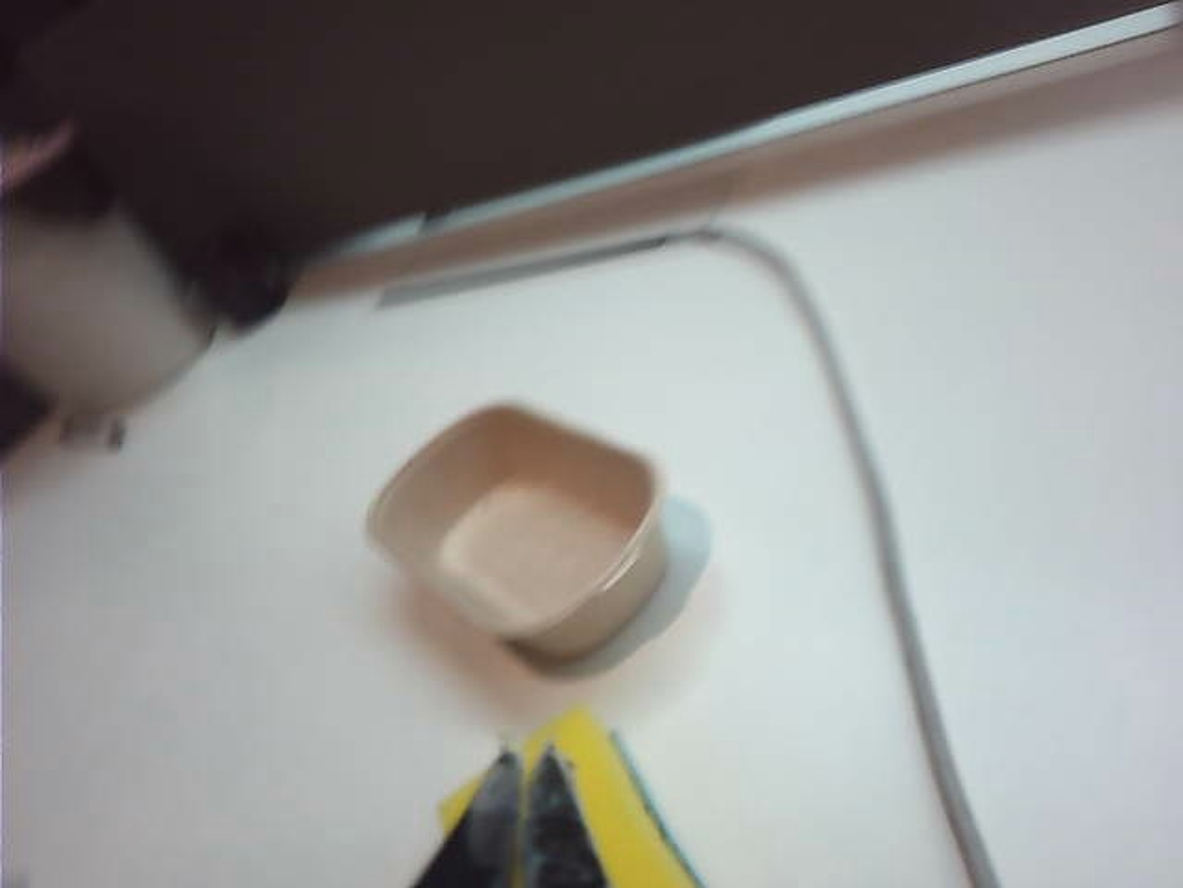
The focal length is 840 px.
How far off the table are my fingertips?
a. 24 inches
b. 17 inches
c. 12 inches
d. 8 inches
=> d. 8 inches
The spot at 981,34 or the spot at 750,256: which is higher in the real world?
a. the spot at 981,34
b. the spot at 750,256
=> a. the spot at 981,34
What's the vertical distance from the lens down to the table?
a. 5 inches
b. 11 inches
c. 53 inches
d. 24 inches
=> b. 11 inches
